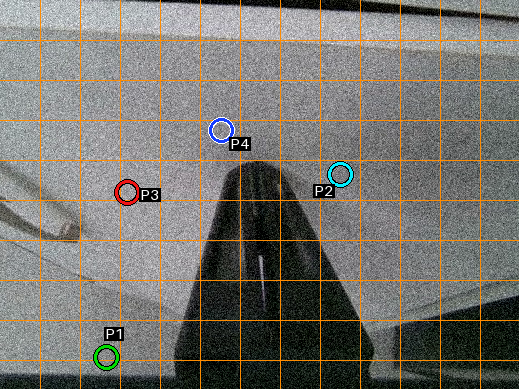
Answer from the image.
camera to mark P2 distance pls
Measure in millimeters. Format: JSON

{"answer_mm": 135}

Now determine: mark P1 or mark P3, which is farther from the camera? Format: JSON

{"answer": "mark P1"}

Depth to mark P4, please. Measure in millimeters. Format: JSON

{"answer_mm": 125}

